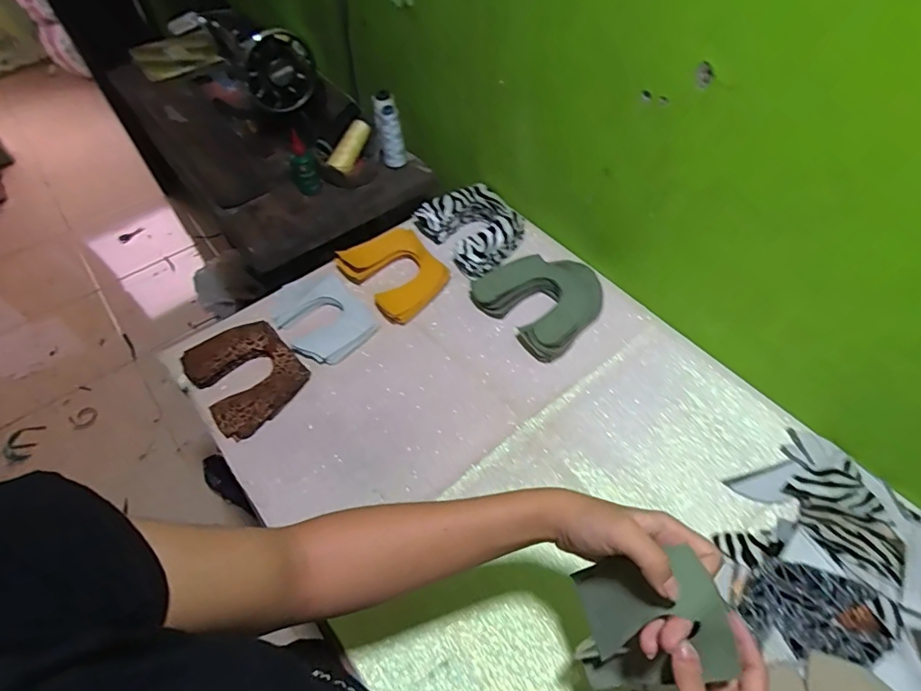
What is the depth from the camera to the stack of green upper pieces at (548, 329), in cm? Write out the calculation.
Edge pixels: (482, 276), (568, 350)
Actual span across the view ~ 17.1 cm
Span in the image = sqrt((568 - 482)**2 + (350 - 276)**2) = 113 px
Focal length ~ 510 px
Distance = focal length * actual span / span in the image = 510 * 17.1 / 113 = 77.2 cm
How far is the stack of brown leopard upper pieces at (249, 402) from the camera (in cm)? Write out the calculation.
Edge pixels: (212, 336), (276, 416)
Actual span across the view ~ 14.2 cm
Span in the image = sqrt((276 - 212)**2 + (416 - 336)**2) = 102 px
Distance = focal length * actual span / span in the image = 510 * 14.2 / 102 = 71.0 cm
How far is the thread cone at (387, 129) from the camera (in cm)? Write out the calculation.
Edge pixels: (380, 90), (397, 168)
Actual span across the view ~ 15.1 cm
Span in the image = sqrt((397 - 380)**2 + (168 - 90)**2) = 80 px
Distance = focal length * actual span / span in the image = 510 * 15.1 / 80 = 96.3 cm
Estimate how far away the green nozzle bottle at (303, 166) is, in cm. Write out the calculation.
Edge pixels: (293, 129), (310, 195)
Actual span across the view ~ 12.6 cm
Span in the image = sqrt((310 - 293)**2 + (195 - 129)**2) = 68 px
Distance = focal length * actual span / span in the image = 510 * 12.6 / 68 = 94.5 cm
